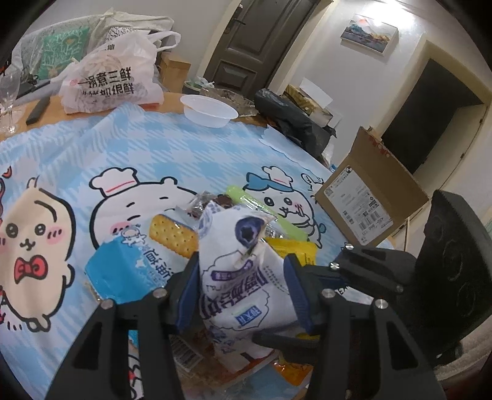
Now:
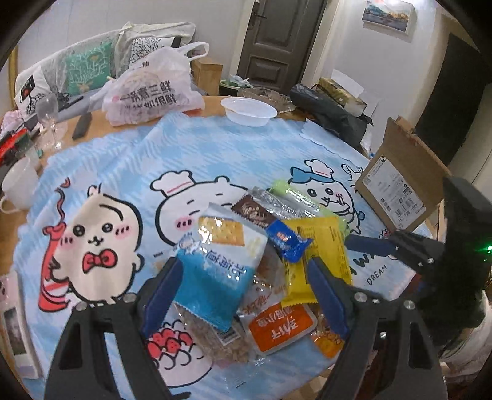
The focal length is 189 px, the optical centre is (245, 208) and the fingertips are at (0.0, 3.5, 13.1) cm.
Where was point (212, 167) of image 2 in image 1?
[159, 166]
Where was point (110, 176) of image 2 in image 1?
[49, 168]
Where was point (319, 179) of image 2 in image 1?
[277, 188]
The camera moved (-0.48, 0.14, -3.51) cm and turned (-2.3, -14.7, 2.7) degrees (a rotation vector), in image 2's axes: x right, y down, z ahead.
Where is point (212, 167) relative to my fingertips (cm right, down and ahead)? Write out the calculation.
Match in image 1: (159, 166)
Lens distortion: small
Without the rotation = (159, 166) rotated by (2.3, 14.7, -2.7) degrees = (210, 164)
Shift in y = 164 − 167 = -3 px, too small to triangulate
Estimated depth ≈ 29.7 cm
Right of the camera ≈ -5.4 cm
Down from the camera ≈ -6.6 cm
Offset = (right, down, depth) − fingertips = (-5.4, -6.6, 29.7) − (0.0, 3.5, 13.1) = (-5.4, -10.1, 16.6) cm
If I closed now, would that point be between the fingertips? no
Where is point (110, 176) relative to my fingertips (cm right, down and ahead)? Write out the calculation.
Match in image 1: (49, 168)
Lens distortion: too large to triangulate
Estimated depth ≈ 21.0 cm
Right of the camera ≈ -18.8 cm
Down from the camera ≈ -4.5 cm
Offset = (right, down, depth) − fingertips = (-18.8, -4.5, 21.0) − (0.0, 3.5, 13.1) = (-18.8, -8.0, 7.9) cm
If I closed now, would that point be between the fingertips? no
